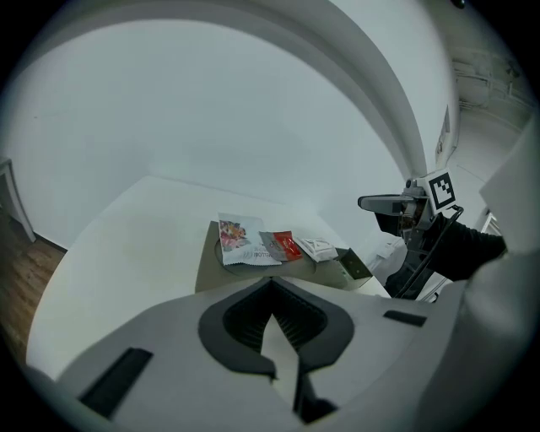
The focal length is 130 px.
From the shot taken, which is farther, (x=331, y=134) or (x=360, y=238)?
(x=360, y=238)

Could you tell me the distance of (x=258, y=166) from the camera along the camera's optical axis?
46.5 centimetres

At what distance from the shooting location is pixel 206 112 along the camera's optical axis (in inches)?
12.31

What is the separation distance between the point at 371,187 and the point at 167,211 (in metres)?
1.08

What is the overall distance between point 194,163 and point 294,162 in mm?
380

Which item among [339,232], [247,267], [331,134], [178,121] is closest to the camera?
[247,267]

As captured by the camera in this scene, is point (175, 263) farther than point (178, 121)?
No

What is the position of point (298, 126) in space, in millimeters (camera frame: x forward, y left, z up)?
(420, -106, 337)

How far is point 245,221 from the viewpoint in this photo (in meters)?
0.22

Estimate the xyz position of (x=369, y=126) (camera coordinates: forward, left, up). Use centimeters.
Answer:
(48.6, -51.8, 46.6)

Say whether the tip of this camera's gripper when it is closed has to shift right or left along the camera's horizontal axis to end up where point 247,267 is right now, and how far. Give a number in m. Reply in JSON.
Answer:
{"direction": "left", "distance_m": 0.037}

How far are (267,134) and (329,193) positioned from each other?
438 mm

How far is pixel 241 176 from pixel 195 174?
0.17 meters

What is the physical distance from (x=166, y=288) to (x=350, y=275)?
438mm

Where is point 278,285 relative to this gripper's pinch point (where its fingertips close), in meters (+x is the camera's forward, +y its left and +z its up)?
(-0.016, 0.001, -0.003)

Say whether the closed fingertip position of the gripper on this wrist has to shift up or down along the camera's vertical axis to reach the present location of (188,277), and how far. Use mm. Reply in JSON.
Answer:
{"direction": "down", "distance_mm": 45}

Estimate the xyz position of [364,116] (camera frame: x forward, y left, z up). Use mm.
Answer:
(449, -464, 491)

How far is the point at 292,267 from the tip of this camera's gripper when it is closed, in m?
0.08

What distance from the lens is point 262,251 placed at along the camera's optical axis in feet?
0.60

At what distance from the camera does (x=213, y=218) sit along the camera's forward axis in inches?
12.32

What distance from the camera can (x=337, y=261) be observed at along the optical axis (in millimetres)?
362

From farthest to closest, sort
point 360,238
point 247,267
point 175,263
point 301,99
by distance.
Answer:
point 360,238, point 301,99, point 175,263, point 247,267

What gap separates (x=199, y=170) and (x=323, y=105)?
0.54 metres

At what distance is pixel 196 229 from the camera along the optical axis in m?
0.26

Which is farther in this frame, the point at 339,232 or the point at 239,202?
the point at 339,232

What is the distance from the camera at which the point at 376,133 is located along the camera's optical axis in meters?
0.52

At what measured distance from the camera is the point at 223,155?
1.331ft
